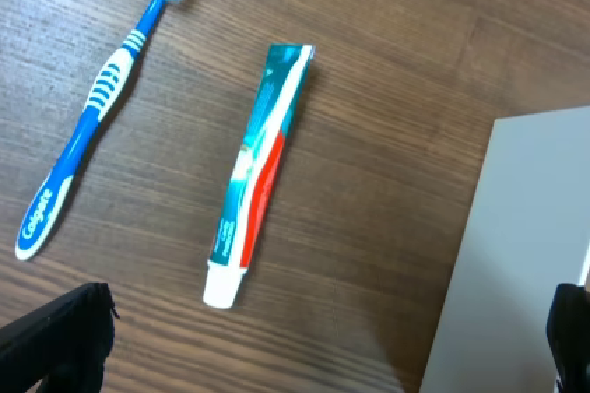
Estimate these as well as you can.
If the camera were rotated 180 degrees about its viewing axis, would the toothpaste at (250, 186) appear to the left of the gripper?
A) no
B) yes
A) no
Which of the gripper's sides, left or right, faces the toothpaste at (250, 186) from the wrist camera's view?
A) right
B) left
B) left
